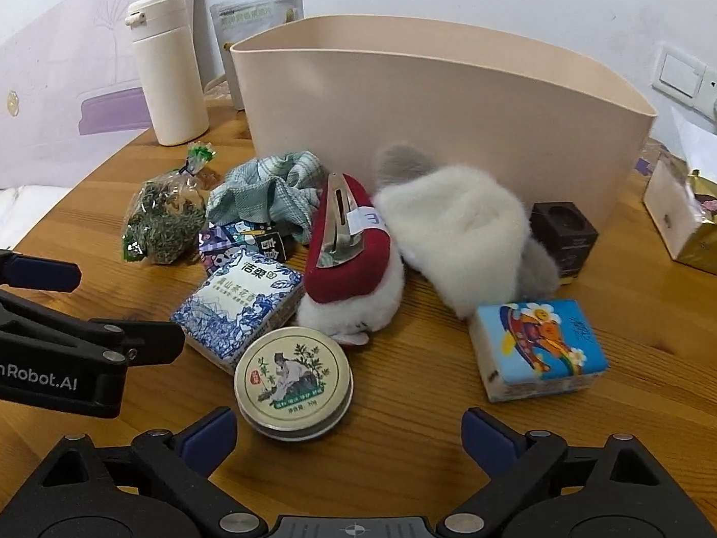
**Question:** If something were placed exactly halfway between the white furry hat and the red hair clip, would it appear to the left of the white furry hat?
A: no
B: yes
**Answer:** B: yes

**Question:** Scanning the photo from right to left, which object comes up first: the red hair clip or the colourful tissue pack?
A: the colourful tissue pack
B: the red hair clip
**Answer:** A: the colourful tissue pack

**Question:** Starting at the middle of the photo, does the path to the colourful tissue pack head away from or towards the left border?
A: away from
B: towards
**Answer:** A: away from

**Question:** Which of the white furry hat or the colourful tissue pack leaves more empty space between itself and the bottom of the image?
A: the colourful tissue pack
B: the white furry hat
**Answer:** B: the white furry hat

